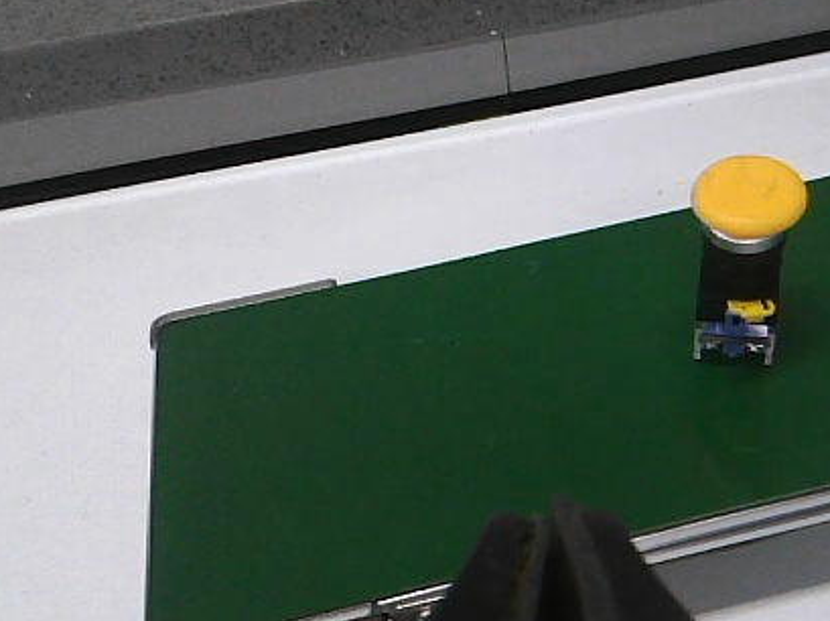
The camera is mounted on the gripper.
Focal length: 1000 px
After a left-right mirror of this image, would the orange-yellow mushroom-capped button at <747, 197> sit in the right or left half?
left
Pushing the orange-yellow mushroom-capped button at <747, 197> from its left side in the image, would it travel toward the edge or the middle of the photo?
the edge
